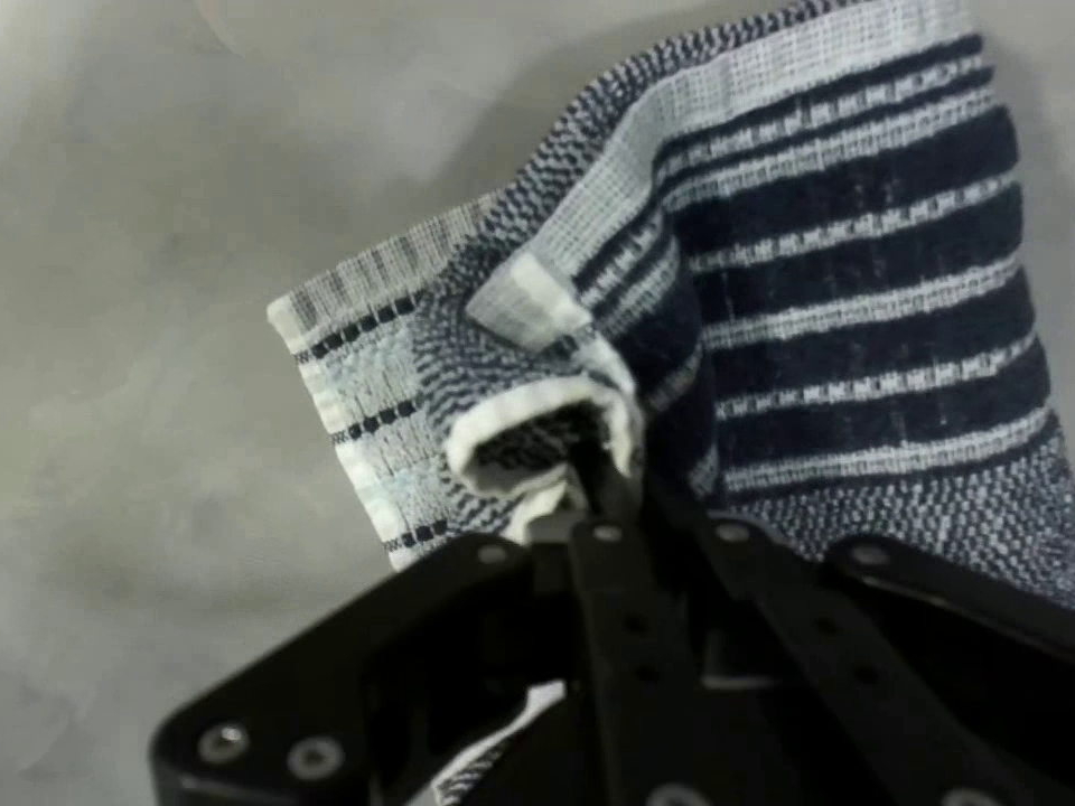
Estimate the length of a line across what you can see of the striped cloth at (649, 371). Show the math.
Real size: about 17.4 cm
Opposite edges: (333, 436), (1030, 294)
Apparent size = sqrt((1030 - 333)^2 + (436 - 294)^2) = 711 px
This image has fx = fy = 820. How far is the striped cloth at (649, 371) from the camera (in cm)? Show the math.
Distance = focal length * real size / apparent size = 820 * 17.4 / 711 = 20.1 cm
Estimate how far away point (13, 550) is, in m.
0.269
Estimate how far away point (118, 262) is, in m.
0.246
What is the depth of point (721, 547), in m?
0.124
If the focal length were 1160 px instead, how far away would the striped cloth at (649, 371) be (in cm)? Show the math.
Distance = focal length * real size / apparent size = 1160 * 17.4 / 711 = 28.4 cm
